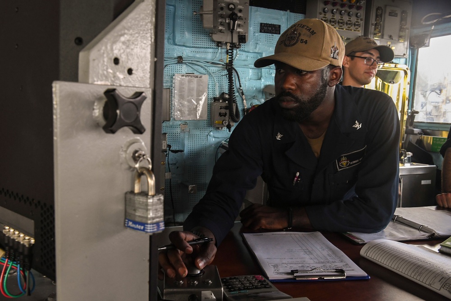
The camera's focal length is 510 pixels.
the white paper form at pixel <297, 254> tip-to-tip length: 262 mm
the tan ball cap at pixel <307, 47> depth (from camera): 1353 mm
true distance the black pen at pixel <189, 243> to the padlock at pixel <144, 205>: 396 mm
